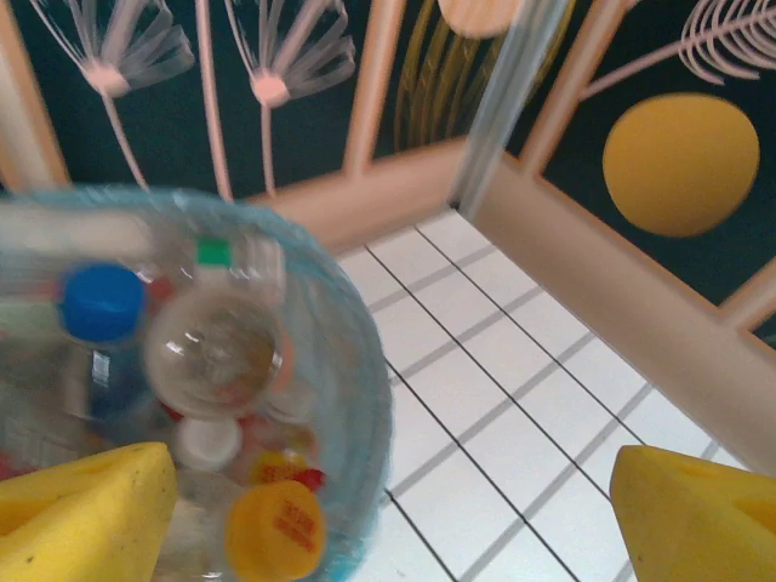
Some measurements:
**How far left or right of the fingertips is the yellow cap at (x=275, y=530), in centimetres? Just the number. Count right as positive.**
-3.7

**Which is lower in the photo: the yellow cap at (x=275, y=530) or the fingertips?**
the yellow cap at (x=275, y=530)

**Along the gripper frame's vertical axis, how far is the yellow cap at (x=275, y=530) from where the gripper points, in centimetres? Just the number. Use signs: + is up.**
-6.3

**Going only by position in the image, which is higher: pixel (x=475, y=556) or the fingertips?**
the fingertips

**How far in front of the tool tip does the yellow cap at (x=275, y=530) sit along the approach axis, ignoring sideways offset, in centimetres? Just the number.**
3.4

